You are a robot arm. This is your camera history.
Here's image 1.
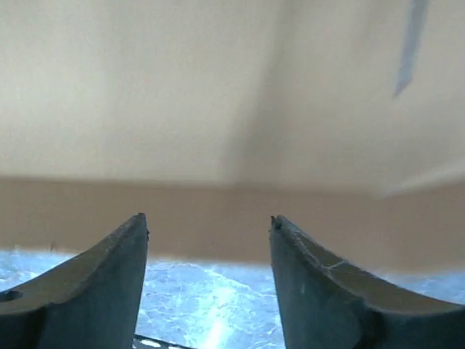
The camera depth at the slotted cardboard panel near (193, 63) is 8.2in.
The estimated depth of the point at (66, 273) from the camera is 3.4in.
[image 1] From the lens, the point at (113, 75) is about 8.3in away.
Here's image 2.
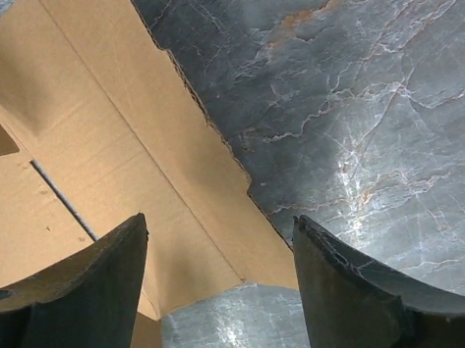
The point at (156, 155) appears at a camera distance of 7.6in.
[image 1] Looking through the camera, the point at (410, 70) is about 8.2in away.
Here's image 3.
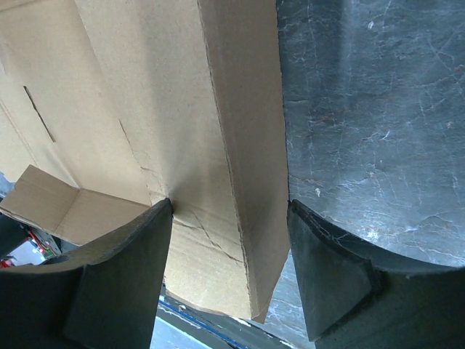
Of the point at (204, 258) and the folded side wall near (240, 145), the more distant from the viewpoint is the point at (204, 258).
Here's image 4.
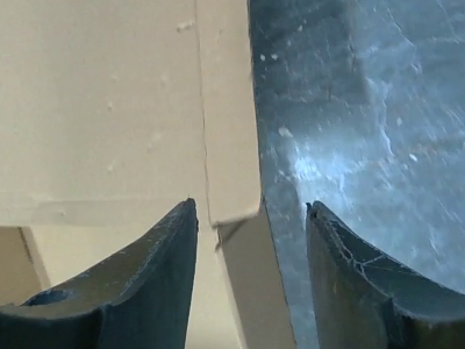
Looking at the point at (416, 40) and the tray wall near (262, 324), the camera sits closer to the point at (416, 40).
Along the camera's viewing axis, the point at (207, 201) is 9.8in out.
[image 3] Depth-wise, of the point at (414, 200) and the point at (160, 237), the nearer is the point at (160, 237).
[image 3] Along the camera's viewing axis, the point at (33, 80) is 10.0in out.
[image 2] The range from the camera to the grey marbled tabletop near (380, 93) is 6.7in.
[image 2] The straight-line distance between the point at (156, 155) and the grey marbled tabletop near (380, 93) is 4.3in.
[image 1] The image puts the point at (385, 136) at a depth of 8.7in.
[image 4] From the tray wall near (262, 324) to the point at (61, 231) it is 8.2in.
